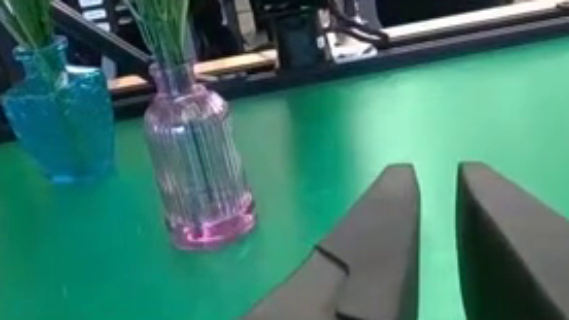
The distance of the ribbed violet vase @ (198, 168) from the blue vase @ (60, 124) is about 7 inches.
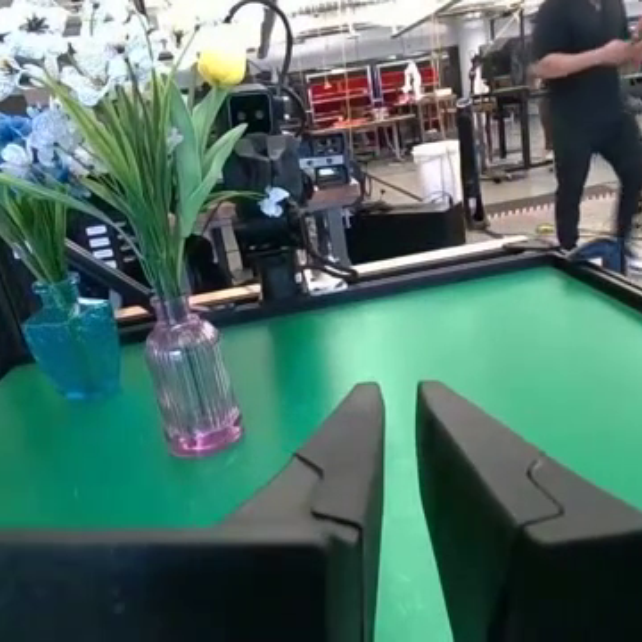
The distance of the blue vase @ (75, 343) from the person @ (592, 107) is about 99 inches.
